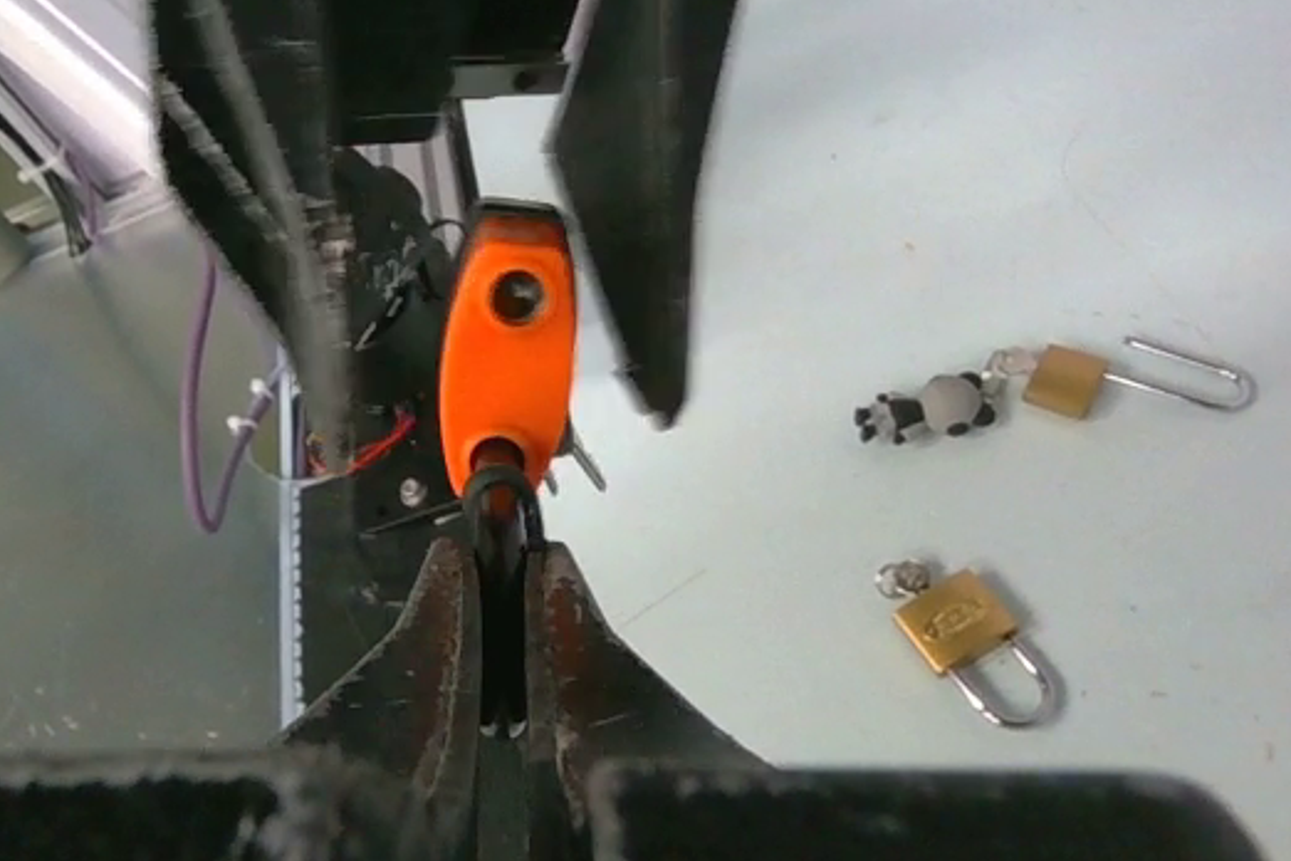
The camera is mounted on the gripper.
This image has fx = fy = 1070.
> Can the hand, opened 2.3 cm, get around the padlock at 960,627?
Nope
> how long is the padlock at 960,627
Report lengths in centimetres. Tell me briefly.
At full length, the padlock at 960,627 measures close to 7.9 cm.
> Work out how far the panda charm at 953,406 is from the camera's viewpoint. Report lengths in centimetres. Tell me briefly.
From the viewpoint of this photo, the panda charm at 953,406 is 47.3 cm away.
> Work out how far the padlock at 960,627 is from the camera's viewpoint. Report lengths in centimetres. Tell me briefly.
The distance from the camera to the padlock at 960,627 is 42.0 cm.
